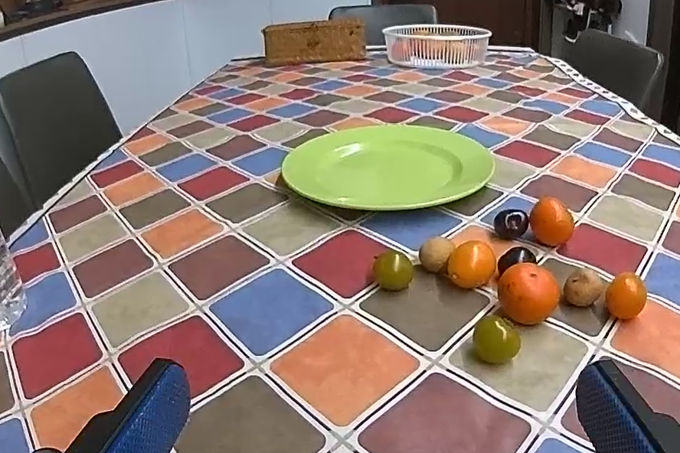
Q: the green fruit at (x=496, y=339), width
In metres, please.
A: approx. 0.028 metres
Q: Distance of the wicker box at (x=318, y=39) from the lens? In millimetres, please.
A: approx. 1086 millimetres
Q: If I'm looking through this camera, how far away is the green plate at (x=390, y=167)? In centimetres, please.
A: approx. 51.3 centimetres
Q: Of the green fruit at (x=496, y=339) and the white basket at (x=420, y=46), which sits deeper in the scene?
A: the white basket
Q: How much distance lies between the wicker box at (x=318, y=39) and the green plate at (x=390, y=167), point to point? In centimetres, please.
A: approx. 71.8 centimetres
